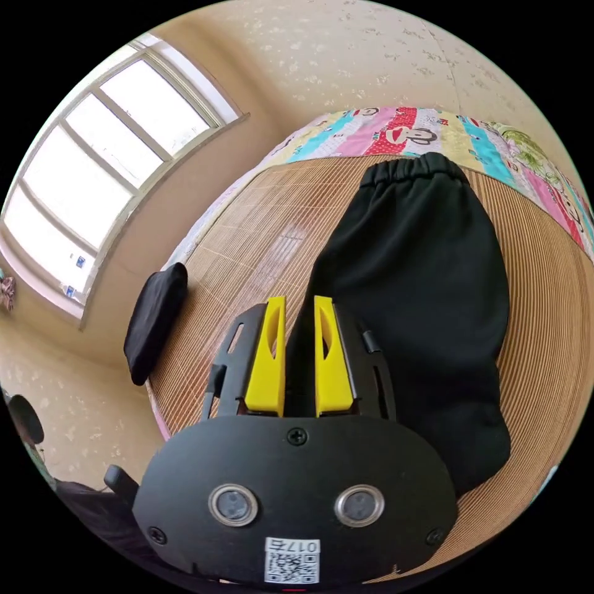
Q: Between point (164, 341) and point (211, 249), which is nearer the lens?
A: Point (164, 341).
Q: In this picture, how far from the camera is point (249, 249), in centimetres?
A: Approx. 35.5 cm.
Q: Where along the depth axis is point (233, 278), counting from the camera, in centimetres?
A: Approx. 33.6 cm.
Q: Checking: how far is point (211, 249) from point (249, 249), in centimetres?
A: Approx. 16.9 cm.
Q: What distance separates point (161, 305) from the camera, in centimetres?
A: Approx. 33.4 cm.
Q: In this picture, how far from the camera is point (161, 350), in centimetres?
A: Approx. 36.0 cm.
